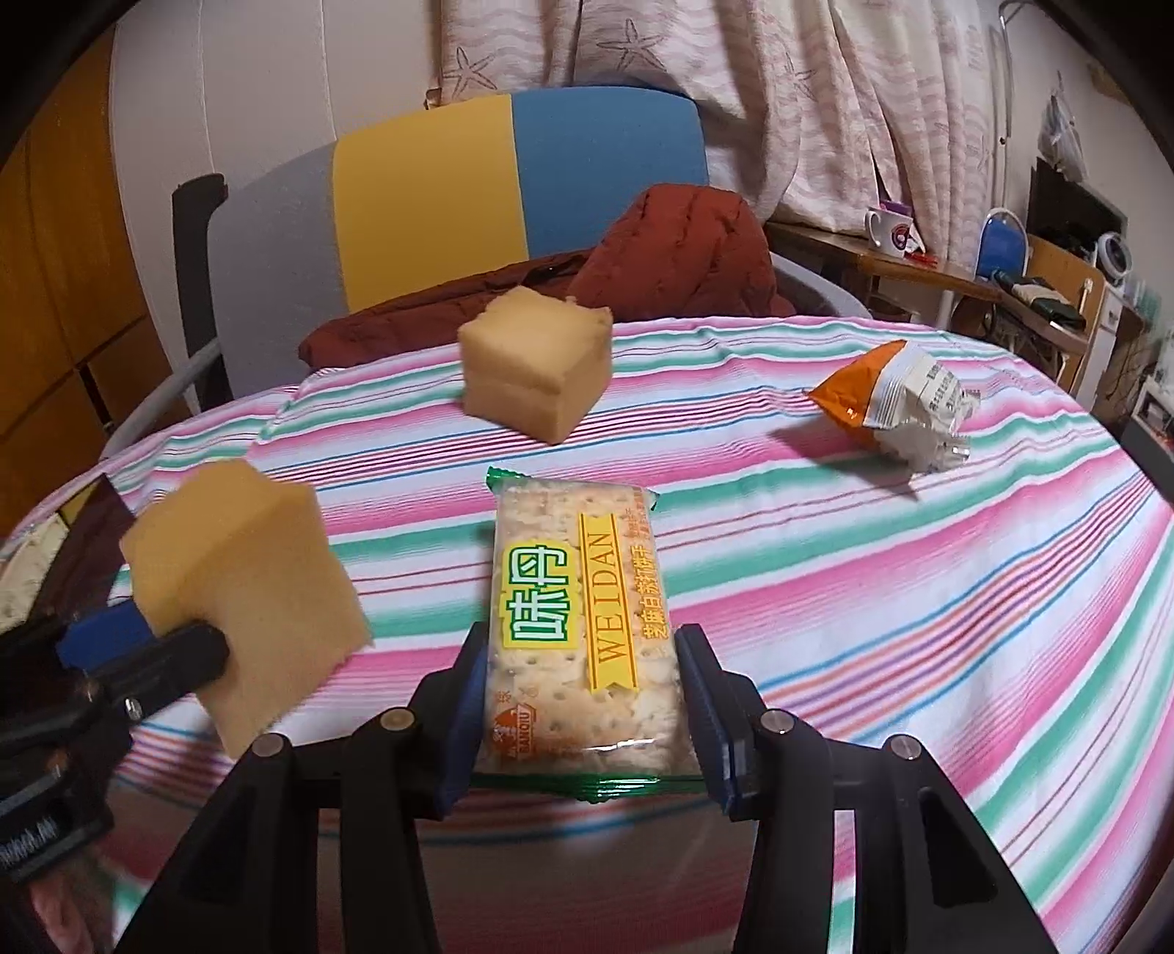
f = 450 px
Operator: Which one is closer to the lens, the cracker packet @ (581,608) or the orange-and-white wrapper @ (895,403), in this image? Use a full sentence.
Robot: For the cracker packet @ (581,608) versus the orange-and-white wrapper @ (895,403), closer to the camera is the cracker packet.
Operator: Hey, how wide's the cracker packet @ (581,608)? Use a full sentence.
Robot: In reality, the cracker packet @ (581,608) is 4.6 centimetres wide.
